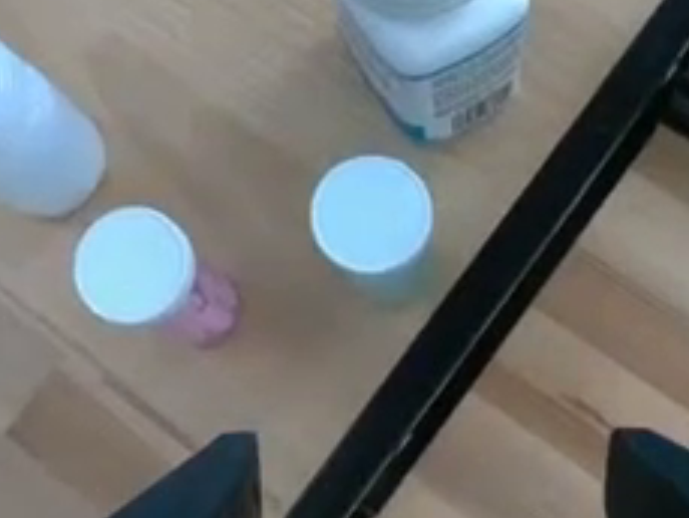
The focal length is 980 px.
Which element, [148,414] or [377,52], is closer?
[377,52]

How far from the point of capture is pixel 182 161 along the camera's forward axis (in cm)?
28.5

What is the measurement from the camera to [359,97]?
11.10 inches

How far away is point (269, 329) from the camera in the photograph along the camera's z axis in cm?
27.2

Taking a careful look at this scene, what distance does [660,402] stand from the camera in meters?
0.40

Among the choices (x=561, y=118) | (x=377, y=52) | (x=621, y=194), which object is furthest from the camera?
(x=621, y=194)

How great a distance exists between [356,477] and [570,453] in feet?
0.65

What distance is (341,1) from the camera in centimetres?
22.4

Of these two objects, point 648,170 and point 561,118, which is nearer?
point 561,118

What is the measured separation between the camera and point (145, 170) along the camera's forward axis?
0.936 ft

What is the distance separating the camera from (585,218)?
41.8 cm

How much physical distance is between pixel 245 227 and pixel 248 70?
47mm

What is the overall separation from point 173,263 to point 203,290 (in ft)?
0.18

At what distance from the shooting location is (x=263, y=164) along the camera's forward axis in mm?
282

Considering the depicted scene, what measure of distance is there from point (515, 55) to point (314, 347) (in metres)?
0.09

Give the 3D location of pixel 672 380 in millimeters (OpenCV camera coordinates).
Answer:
(136, 51, 401)

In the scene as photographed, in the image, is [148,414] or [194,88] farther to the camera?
[148,414]

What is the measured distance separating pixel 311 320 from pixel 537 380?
0.17 m

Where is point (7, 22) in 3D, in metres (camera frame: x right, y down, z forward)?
(-0.102, -0.071, 0.300)

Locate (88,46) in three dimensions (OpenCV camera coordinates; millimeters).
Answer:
(-76, -63, 295)

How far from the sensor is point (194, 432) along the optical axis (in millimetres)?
269

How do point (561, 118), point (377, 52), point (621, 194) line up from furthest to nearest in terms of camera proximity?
1. point (621, 194)
2. point (561, 118)
3. point (377, 52)

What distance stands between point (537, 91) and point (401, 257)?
0.300 feet
